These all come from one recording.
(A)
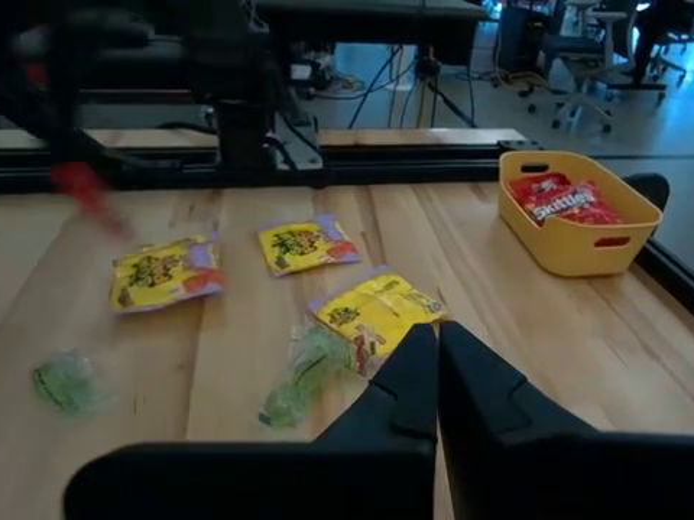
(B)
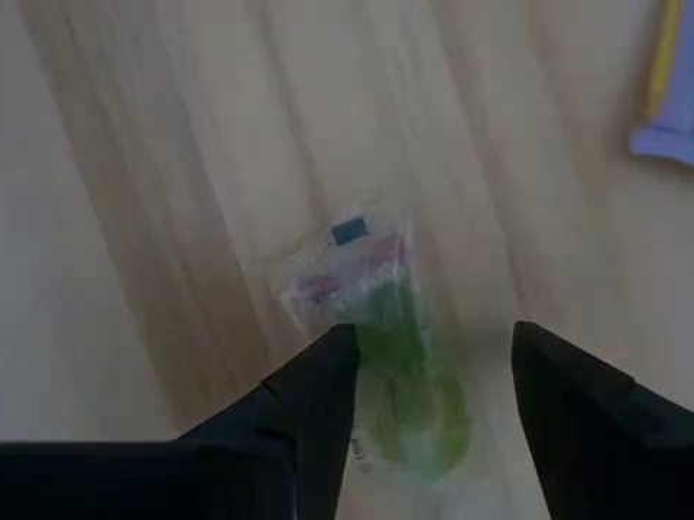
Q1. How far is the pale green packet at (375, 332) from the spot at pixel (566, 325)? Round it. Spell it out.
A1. five centimetres

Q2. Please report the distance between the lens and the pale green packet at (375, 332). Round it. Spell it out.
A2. eleven centimetres

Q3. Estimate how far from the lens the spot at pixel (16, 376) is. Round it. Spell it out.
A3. twelve centimetres

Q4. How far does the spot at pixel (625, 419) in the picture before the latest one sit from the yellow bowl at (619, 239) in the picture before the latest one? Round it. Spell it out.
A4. sixteen centimetres

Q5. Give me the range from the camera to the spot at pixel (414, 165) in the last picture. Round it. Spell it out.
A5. eleven centimetres

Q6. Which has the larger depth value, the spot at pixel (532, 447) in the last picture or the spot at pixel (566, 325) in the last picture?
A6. the spot at pixel (566, 325) in the last picture

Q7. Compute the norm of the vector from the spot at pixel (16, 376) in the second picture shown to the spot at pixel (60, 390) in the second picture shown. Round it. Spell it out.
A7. one centimetre

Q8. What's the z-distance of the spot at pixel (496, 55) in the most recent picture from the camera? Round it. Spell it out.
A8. eleven centimetres

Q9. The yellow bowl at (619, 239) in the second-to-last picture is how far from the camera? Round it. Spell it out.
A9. thirty-seven centimetres

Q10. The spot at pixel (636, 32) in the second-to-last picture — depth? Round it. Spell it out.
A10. three hundred fifty-nine centimetres

